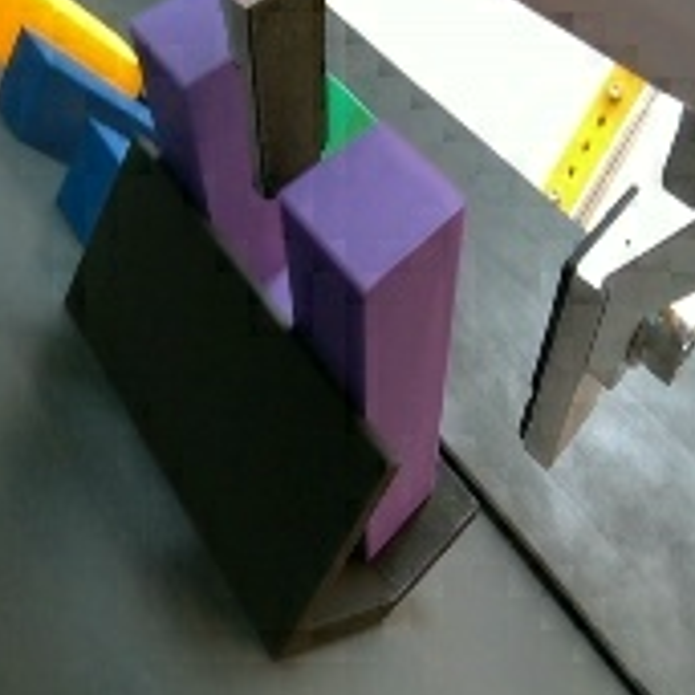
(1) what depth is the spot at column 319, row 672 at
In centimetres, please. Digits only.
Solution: 16
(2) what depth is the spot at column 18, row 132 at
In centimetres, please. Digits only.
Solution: 29
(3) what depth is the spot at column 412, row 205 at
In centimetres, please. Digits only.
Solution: 14
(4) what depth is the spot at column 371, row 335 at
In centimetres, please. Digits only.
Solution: 14
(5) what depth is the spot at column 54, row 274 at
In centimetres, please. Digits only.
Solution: 22
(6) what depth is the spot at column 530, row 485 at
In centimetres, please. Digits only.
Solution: 37
